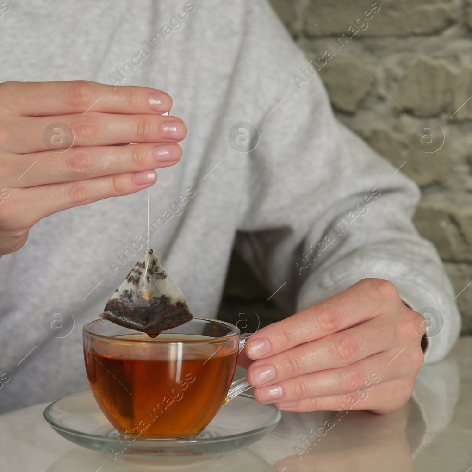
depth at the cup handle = 22.3in.
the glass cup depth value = 19.7in.
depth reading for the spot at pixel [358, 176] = 32.9in.
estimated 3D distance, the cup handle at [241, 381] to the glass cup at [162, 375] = 3.3in.
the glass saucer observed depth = 18.9in.
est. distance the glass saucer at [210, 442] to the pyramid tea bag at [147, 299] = 4.1in.
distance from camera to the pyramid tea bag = 21.6in.
